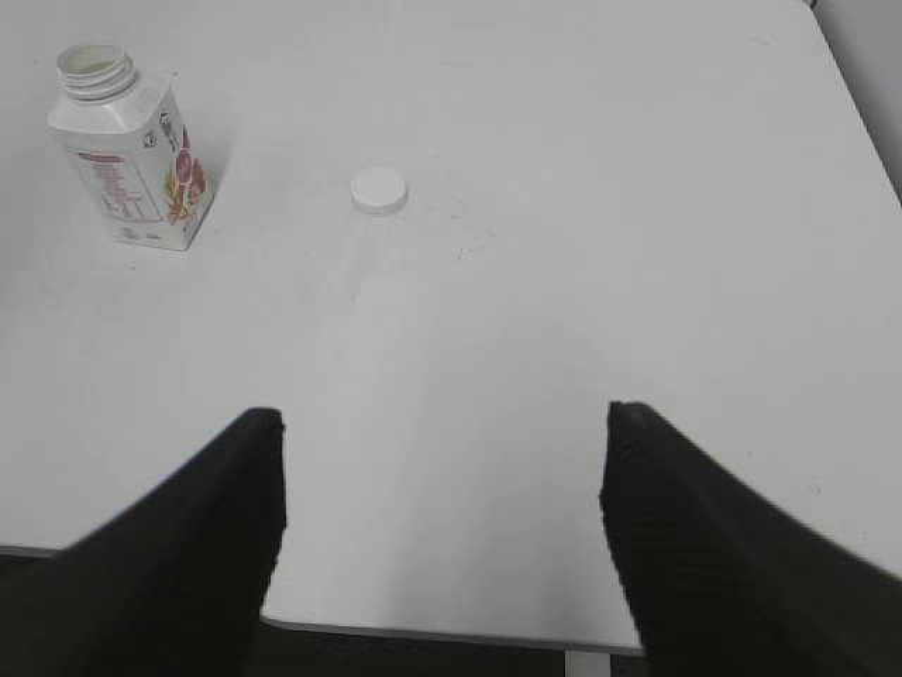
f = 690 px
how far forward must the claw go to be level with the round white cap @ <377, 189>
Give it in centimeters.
38.0 centimeters
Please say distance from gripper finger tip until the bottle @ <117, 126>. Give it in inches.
13.4 inches
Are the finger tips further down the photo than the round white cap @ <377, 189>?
Yes
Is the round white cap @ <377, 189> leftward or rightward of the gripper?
Left
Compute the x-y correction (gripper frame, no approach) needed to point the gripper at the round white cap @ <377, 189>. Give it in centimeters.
Left 4.3 centimeters, down 4.9 centimeters
